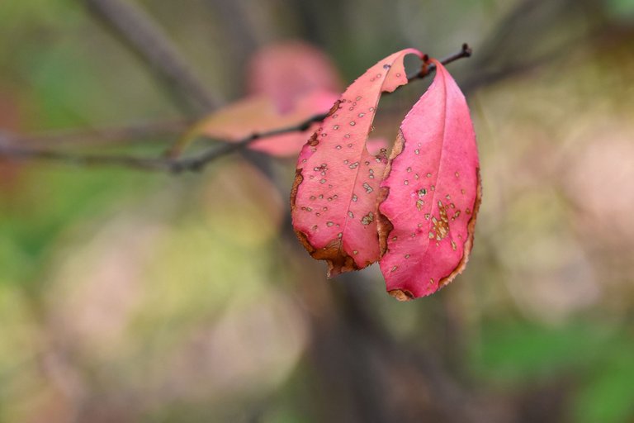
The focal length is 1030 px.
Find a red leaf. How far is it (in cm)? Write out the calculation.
Pixel: (430, 193)
Endpoints: (413, 297), (445, 69)
Apparent span = √((445 - 413)² + (297 - 69)²) = 230 px
Actual span ≈ 5.1 cm
Depth = focal length · actual span / apparent span = 1030 · 5.1 / 230 = 22.8 cm
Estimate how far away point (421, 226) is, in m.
0.23
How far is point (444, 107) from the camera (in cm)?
23.4
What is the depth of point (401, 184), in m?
0.22
